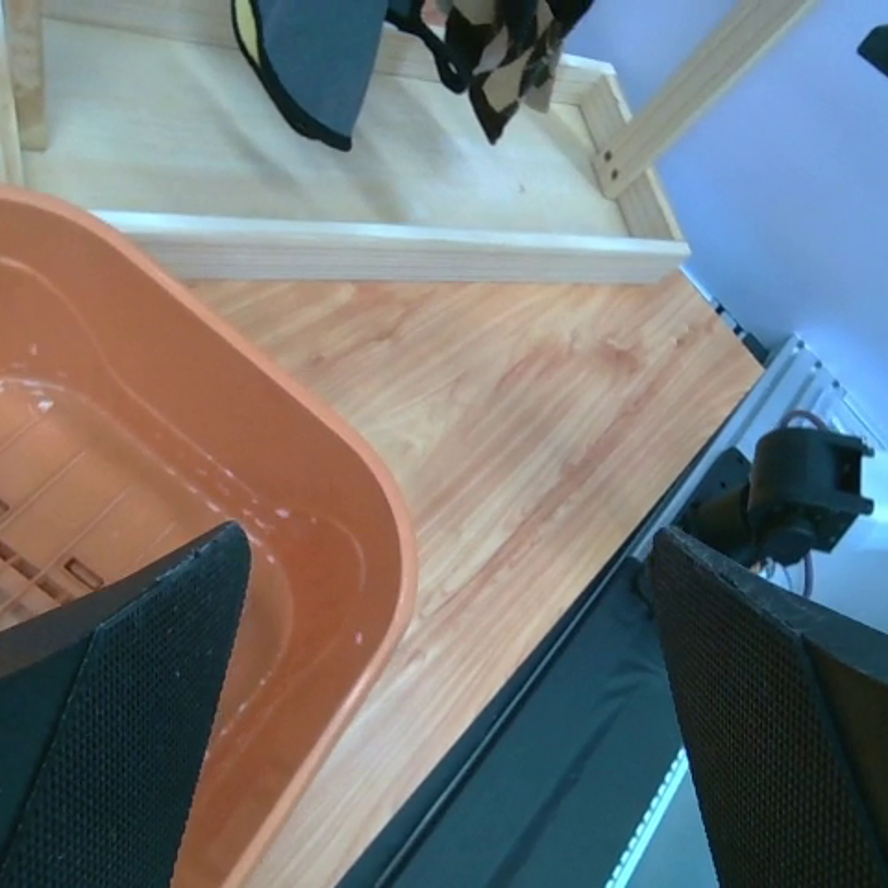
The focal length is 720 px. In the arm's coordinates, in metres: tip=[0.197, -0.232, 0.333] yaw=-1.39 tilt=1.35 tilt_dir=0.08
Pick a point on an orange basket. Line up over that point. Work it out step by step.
Orange basket: at (348, 463)
Going straight down, the gripper lands at: (219, 711)
Error right in the picture ~ 0.021 m
Error up in the picture ~ 0.094 m
Picture right, in the arm's axes = (cos(yaw), sin(yaw)) = (cos(-1.39), sin(-1.39)) = (0.180, -0.984)
Picture up, in the arm's axes = (-sin(yaw), cos(yaw)) = (0.984, 0.180)
Move = error right * picture right + error up * picture up = 0.021 * (0.180, -0.984) + 0.094 * (0.984, 0.180) = (0.096, -0.004) m
Goal = tip + move = (0.197, -0.232) + (0.096, -0.004) = (0.293, -0.236) m
Length of the move = sqrt(0.096**2 + (-0.004)**2) = 0.096 m
Already lined up (within 0.02 m)? 0.096 >= 0.02, so no
